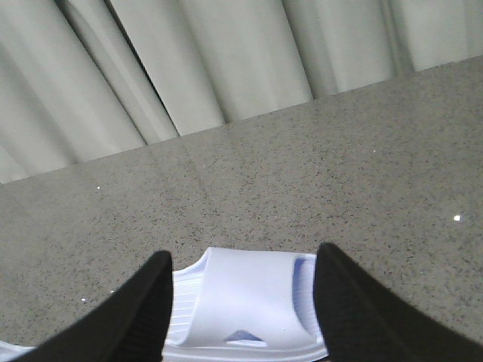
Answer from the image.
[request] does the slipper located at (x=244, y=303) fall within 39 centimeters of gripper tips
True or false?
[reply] true
